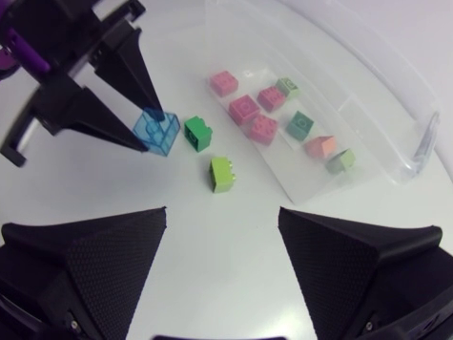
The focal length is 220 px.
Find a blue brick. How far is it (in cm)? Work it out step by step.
Position in the image: (159, 132)
Edges: (147, 149), (163, 111)
Size in pixels = sqrt((163 - 147)**2 + (149 - 111)**2) = 41 px
Actual size ~ 3.4 cm
Distance = focal length * actual size / size in pixels = 220 * 3.4 / 41 = 18.2 cm
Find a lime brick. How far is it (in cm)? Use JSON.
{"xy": [223, 173], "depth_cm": 23.5}
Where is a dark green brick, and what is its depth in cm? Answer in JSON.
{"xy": [197, 132], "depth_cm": 25.5}
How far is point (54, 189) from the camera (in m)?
0.221
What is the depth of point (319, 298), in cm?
6.5
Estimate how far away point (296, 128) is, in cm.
19.0
